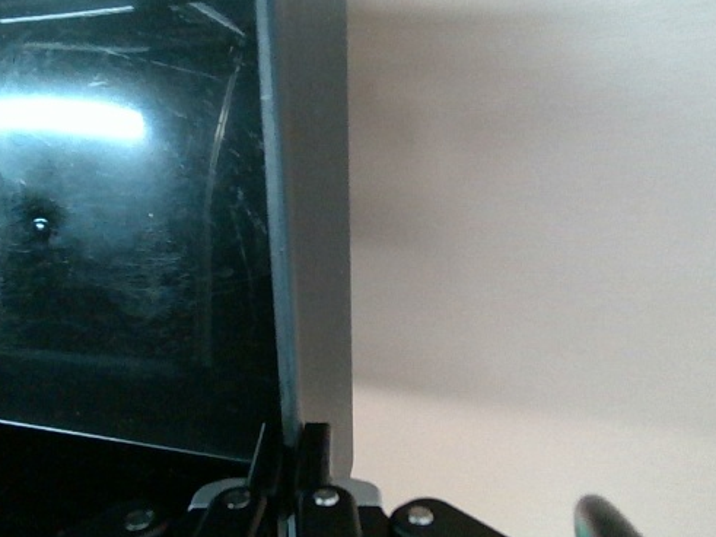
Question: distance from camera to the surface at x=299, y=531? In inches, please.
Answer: Roughly 4.2 inches.

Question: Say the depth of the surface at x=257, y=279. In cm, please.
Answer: I'd say 25.8 centimeters.

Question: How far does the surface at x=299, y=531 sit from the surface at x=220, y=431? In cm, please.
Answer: Best guess: 18.3 centimeters.

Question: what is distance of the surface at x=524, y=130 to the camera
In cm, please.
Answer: About 30.7 centimeters from the camera.

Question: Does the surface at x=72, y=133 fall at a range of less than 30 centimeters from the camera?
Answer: yes

